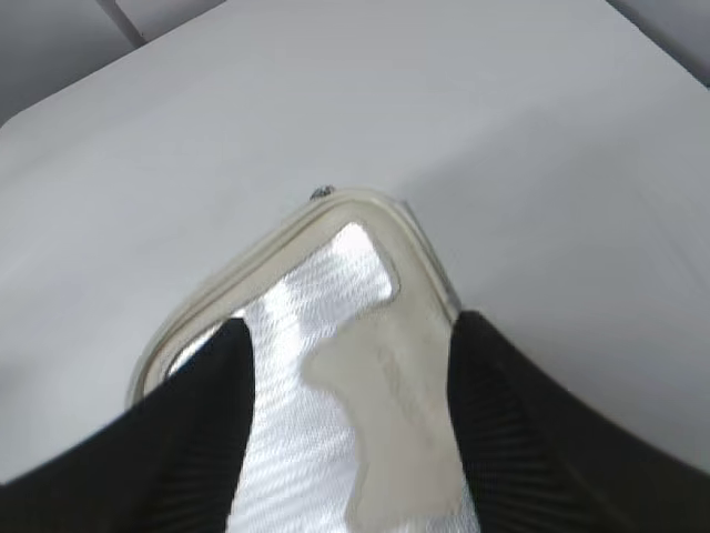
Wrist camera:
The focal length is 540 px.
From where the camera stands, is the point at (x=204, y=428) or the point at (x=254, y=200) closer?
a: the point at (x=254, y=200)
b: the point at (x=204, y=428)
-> b
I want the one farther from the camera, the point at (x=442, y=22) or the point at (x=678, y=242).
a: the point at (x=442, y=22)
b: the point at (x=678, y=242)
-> a
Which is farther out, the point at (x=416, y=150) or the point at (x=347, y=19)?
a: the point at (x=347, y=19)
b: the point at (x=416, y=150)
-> a
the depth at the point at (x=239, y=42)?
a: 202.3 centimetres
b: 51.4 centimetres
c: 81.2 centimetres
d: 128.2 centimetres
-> b
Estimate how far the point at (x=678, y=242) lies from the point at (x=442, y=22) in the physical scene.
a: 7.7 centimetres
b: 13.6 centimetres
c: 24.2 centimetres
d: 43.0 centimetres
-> c
